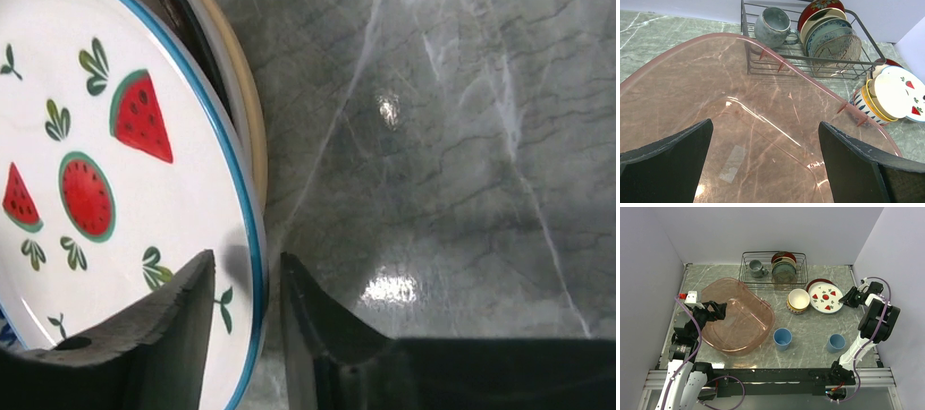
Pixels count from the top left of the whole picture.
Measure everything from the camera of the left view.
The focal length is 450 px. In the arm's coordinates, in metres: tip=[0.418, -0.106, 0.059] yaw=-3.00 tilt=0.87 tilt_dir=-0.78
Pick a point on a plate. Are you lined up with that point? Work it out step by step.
Plate: pixel (84, 164)
Going straight down, the gripper lands at: (245, 261)
Gap right in the picture ≈ -0.087 m
Gap up in the picture ≈ 0.027 m
Picture right, in the arm's axes = (cos(yaw), sin(yaw)) = (cos(-3.00), sin(-3.00)) = (-0.990, -0.141)
Picture up, in the arm's axes = (-sin(yaw), cos(yaw)) = (0.141, -0.990)
Move = gap right * picture right + gap up * picture up = -0.087 * (-0.990, -0.141) + 0.027 * (0.141, -0.990) = (0.090, -0.014) m
Target = tip + move = (0.418, -0.106) + (0.090, -0.014) = (0.508, -0.120) m
Length of the move = sqrt(0.090^2 + (-0.014)^2) = 0.091 m
Lined up (within 0.02 m)? 0.091 >= 0.02, so no
